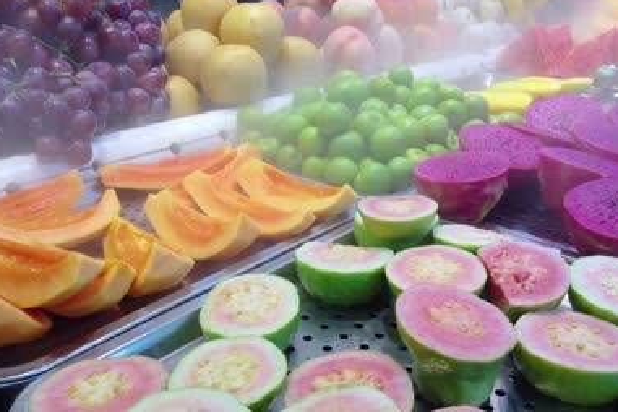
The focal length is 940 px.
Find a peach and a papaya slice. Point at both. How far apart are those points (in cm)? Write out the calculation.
Peach: at (357, 13), depth ≈ 120.8 cm
Papaya slice: at (67, 224), depth ≈ 74.4 cm
Offset across the image ≈ 35.9 cm
Depth offset = 120.8 - 74.4 = 46.4 cm
Total distance = sqrt(offset across the image^2 + depth offset^2) = sqrt(35.9^2 + 46.4^2) = 58.7 cm
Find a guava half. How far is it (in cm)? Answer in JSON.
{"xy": [578, 357], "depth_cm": 60.3}
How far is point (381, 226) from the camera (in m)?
0.730
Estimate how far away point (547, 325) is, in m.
0.633
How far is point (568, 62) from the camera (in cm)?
131.9
